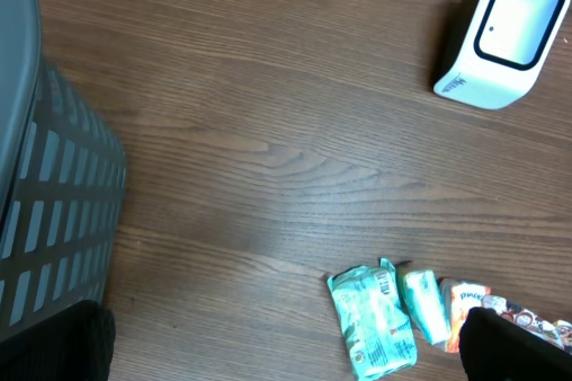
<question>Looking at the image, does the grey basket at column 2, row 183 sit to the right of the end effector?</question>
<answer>No</answer>
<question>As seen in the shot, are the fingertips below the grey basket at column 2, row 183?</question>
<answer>Yes</answer>
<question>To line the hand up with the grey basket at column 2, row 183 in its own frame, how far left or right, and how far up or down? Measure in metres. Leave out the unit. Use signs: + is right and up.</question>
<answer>-0.095, 0.021</answer>
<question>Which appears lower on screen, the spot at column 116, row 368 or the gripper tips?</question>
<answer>The spot at column 116, row 368</answer>
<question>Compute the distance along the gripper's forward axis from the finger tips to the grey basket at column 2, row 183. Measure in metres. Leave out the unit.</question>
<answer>0.041</answer>
